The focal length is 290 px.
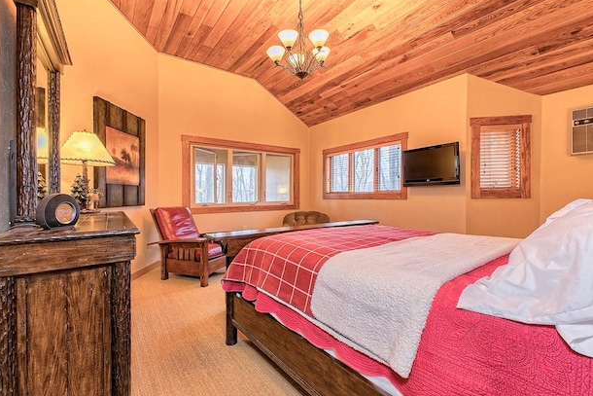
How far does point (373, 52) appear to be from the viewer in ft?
12.8

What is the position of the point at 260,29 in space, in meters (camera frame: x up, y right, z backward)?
(2.24, -0.48, -3.88)

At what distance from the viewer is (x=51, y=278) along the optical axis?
107 cm

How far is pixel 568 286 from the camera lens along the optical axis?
74 centimetres

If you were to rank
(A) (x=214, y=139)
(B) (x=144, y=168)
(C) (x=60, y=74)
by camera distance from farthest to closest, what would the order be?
(A) (x=214, y=139) → (B) (x=144, y=168) → (C) (x=60, y=74)

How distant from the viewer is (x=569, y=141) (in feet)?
12.9

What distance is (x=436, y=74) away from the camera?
13.0ft

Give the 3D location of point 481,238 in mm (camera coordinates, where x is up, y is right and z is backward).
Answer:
(-281, 1272, -1968)

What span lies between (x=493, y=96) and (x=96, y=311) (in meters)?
4.85

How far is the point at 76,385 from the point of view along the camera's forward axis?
1.12m

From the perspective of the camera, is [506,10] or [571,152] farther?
[571,152]

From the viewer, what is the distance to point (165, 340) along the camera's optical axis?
2282mm

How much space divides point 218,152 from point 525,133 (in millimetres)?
4904

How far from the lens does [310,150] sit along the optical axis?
657 cm

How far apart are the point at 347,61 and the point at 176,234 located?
138 inches

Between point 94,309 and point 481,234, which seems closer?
point 94,309

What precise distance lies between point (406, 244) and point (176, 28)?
13.7ft

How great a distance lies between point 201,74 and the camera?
16.8 ft

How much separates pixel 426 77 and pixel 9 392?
4.78 m

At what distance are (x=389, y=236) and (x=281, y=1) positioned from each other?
2.93m

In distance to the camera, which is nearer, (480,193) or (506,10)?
(506,10)

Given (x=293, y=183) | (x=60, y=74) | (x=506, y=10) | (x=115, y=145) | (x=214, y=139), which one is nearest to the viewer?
(x=60, y=74)

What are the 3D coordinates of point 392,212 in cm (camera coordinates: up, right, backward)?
(-24, 160, -482)
